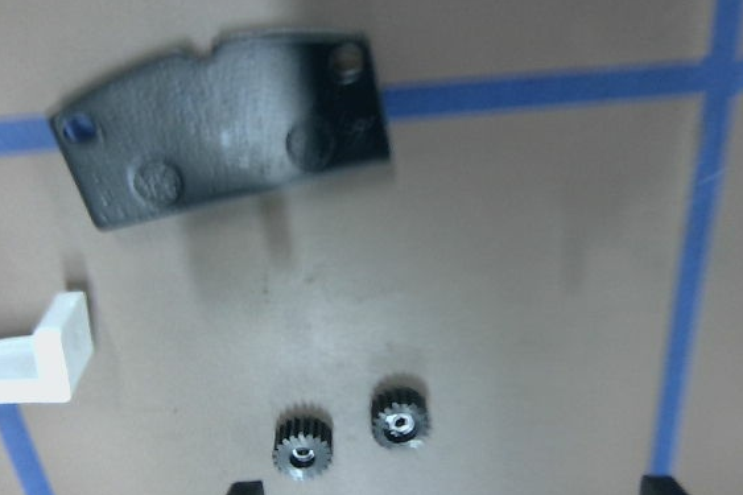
Input: How wide is the gear at <305, 437> from the gripper's point of view? I need it in centimeters. Tell me briefly.
Output: Maybe 2.1 cm.
